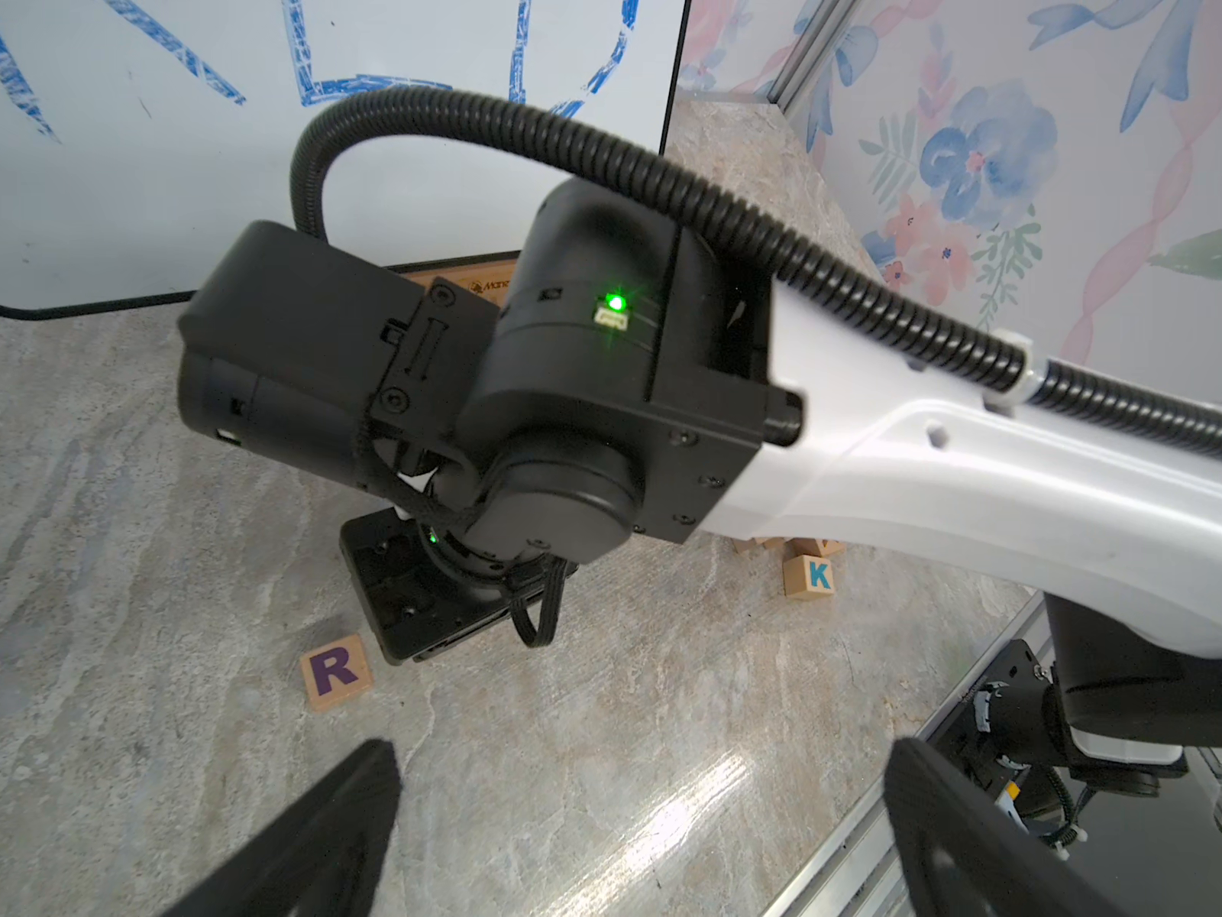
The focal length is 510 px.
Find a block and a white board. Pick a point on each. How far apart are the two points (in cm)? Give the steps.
Block: pixel (332, 666), depth: about 27.8 cm
White board: pixel (114, 119), depth: about 23.6 cm
Offset across the image: about 26.3 cm
Depth offset = 27.8 - 23.6 = 4.2 cm
Distance = sqrt(offset across the image^2 + depth offset^2) = sqrt(26.3^2 + 4.2^2) = 26.6 cm
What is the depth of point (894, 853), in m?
0.407
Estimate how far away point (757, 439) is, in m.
0.105
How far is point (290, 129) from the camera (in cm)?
27.6
